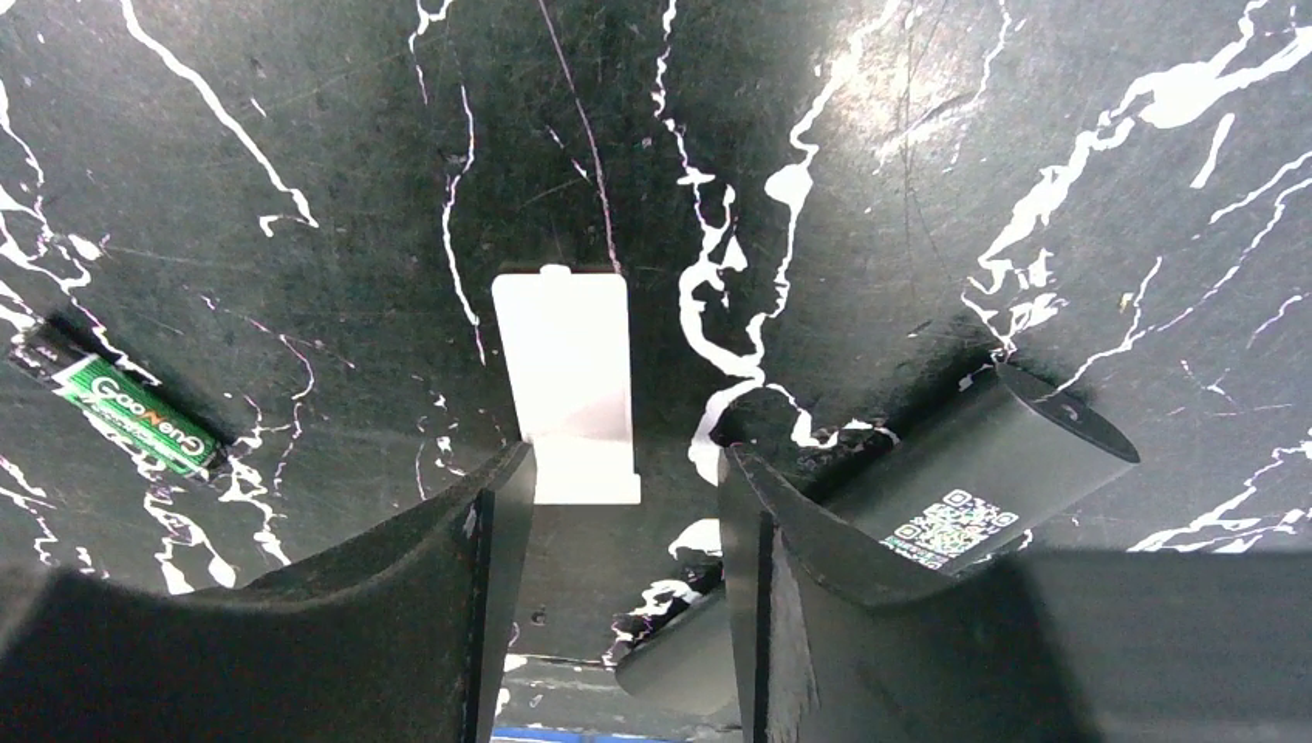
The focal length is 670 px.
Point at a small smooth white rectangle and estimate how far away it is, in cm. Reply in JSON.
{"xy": [562, 310], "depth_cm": 12.5}
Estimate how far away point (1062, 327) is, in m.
0.125
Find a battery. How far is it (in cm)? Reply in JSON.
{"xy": [47, 355], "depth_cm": 12.6}
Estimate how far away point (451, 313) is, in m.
0.126
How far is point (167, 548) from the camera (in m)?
0.184
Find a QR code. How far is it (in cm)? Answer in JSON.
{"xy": [963, 519], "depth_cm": 14.0}
